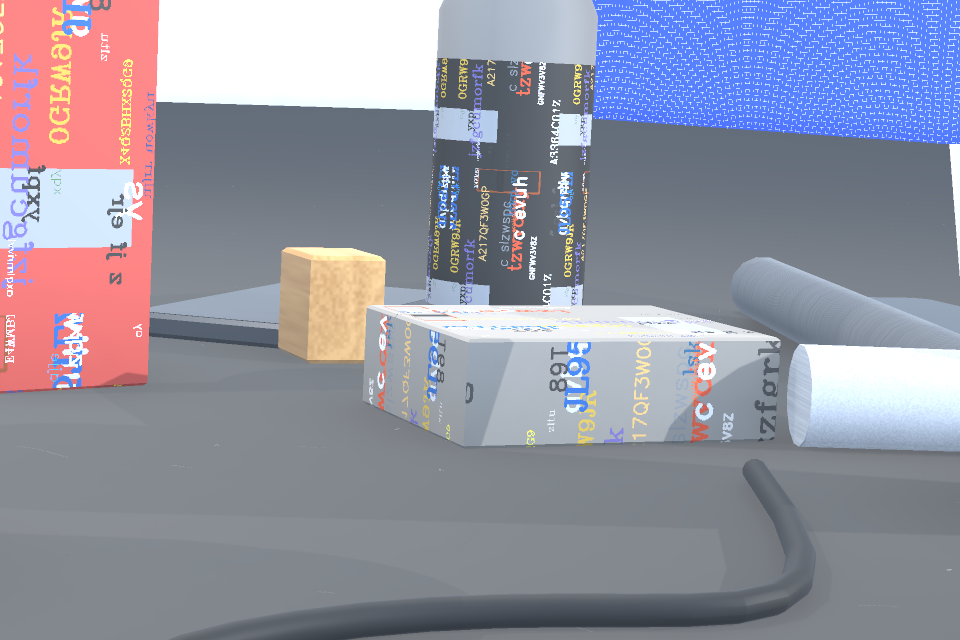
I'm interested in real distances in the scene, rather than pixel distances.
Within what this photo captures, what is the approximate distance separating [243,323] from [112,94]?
0.133 m

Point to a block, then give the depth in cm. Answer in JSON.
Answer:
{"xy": [327, 302], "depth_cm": 69.1}

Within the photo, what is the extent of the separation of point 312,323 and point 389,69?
386.6 cm

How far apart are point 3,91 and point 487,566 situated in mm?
239

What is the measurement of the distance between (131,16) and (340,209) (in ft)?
2.627

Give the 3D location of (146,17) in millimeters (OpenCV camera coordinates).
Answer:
(-93, -84, 617)

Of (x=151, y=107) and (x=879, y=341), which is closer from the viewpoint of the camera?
(x=151, y=107)

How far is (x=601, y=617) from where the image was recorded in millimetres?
378

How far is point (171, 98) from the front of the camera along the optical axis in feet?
13.777

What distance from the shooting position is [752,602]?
387 millimetres

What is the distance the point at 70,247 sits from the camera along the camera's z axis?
2.005 ft

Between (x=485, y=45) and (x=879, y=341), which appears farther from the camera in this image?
(x=485, y=45)

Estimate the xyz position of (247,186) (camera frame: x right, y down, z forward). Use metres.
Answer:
(-0.169, -0.097, 1.615)

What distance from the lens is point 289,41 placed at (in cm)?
435.5

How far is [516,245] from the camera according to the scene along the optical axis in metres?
0.724

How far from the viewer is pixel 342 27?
4.432 m

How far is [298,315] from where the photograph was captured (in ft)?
2.293

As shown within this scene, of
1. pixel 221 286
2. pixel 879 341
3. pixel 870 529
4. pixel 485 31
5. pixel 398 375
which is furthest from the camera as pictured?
pixel 221 286
